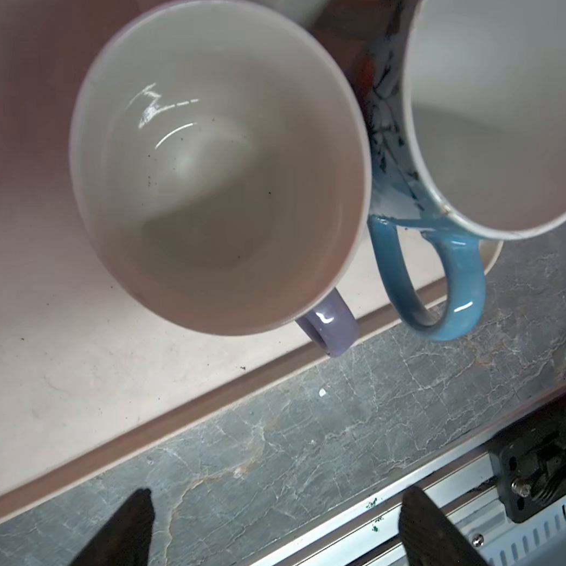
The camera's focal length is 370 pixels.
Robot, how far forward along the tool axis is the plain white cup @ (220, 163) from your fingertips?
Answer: 10.9 cm.
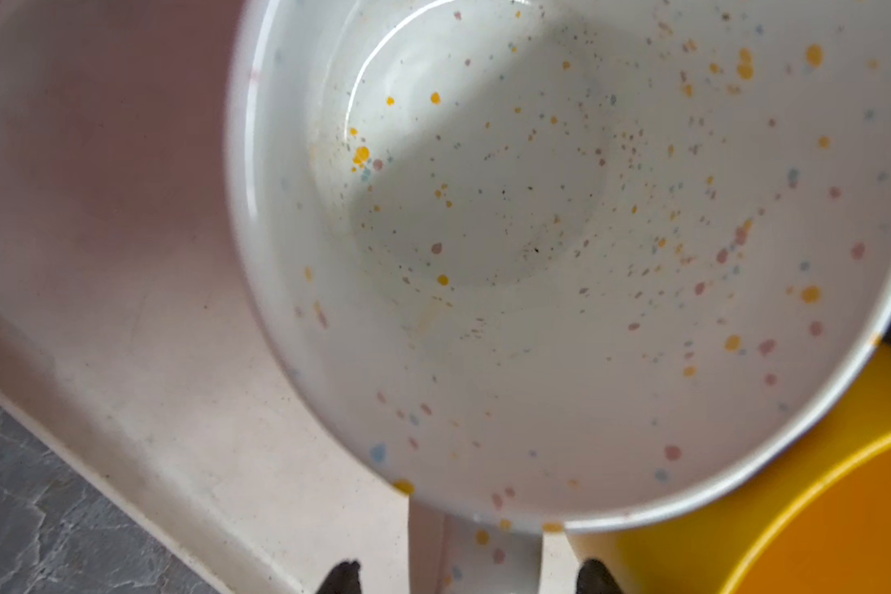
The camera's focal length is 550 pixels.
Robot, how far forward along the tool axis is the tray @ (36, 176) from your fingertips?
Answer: 7.1 cm.
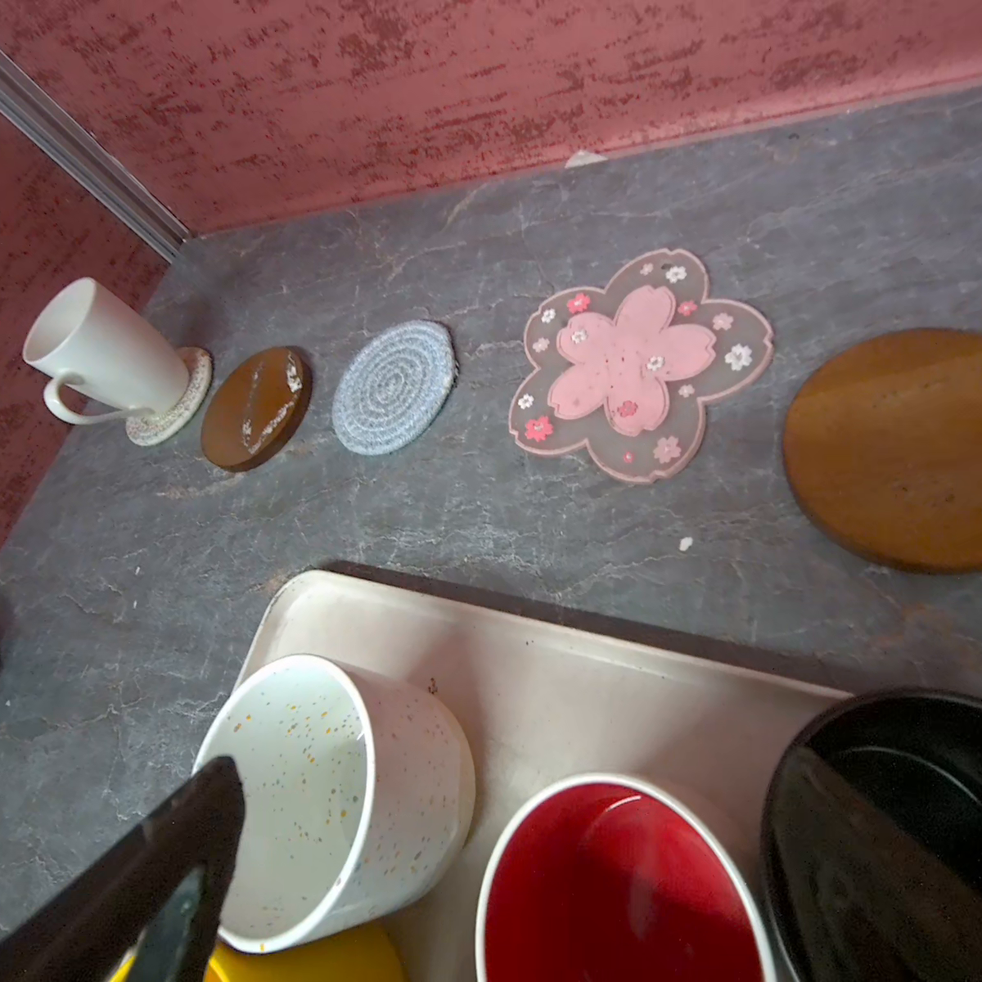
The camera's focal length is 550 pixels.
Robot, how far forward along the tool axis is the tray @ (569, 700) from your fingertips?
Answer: 13.0 cm.
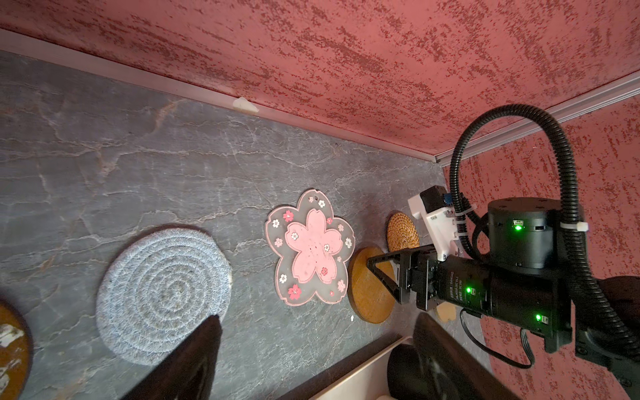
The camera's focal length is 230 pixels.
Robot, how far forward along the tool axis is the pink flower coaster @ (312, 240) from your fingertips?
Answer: 19.8 cm.
